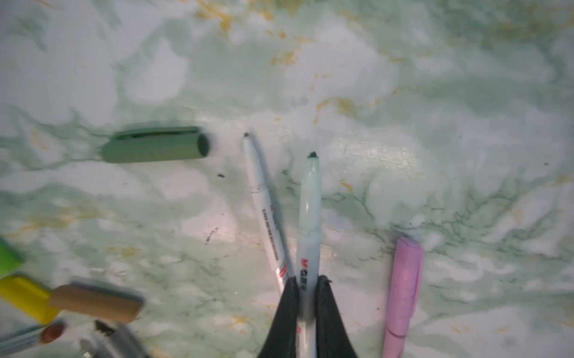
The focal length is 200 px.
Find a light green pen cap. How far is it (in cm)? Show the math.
Pixel: (176, 143)
Edges: (102, 147), (208, 141)
Apparent span = sqrt((208 - 102)**2 + (147 - 141)**2) = 106 px
True span ~ 5.9 cm
Depth = focal length * true span / apparent span = 200 * 5.9 / 106 = 11.1 cm
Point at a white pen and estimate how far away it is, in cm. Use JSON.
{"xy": [309, 204], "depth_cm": 7.8}
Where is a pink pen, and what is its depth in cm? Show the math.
Pixel: (409, 252)
Edges: (388, 296), (416, 300)
Apparent span = sqrt((416 - 388)**2 + (300 - 296)**2) = 28 px
True span ~ 1.6 cm
Depth = focal length * true span / apparent span = 200 * 1.6 / 28 = 11.4 cm
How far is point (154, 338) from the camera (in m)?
0.149
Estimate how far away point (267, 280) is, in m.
0.133
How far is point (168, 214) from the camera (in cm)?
12.7
